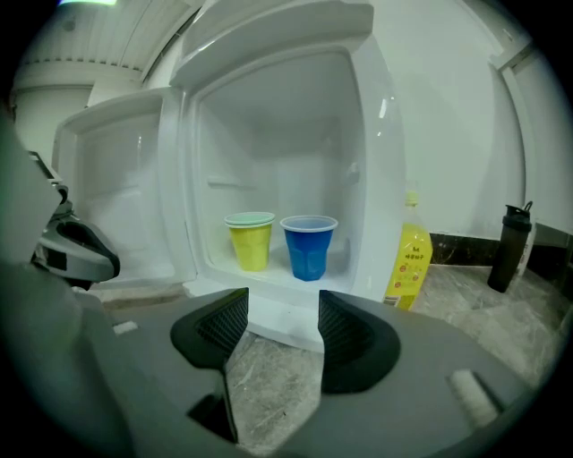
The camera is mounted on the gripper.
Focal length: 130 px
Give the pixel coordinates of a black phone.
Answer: can't see any black phone
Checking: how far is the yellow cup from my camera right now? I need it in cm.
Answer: 18.2 cm
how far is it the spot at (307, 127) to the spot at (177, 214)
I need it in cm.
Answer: 29.6 cm
